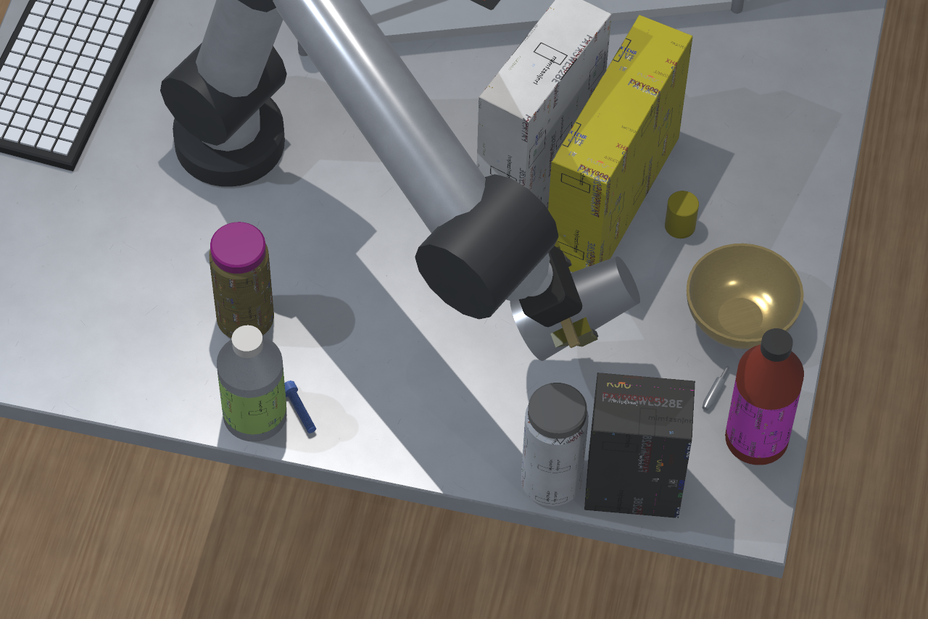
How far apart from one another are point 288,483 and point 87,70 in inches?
37.12

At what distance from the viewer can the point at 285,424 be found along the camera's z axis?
2.720 m

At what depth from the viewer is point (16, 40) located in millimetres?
2960

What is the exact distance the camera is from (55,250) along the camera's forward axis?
283.1 cm

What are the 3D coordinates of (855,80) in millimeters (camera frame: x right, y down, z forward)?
(436, -255, 2968)

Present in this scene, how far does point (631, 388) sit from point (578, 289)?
0.133 metres

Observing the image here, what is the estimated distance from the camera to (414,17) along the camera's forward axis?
2.990 m

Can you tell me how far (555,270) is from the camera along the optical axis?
2.558m

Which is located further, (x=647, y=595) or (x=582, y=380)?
(x=647, y=595)

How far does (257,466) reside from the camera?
106.93 inches

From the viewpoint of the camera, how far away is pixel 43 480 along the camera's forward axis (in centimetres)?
371.6

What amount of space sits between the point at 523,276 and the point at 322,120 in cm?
55.7

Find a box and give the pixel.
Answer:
(619, 142)

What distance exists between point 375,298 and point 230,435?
0.727 ft

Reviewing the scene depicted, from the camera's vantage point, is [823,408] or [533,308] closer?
[533,308]

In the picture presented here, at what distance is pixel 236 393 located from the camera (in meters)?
2.632

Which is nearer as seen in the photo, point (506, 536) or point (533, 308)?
point (533, 308)

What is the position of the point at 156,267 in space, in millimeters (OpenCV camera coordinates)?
(-325, -44, 2821)
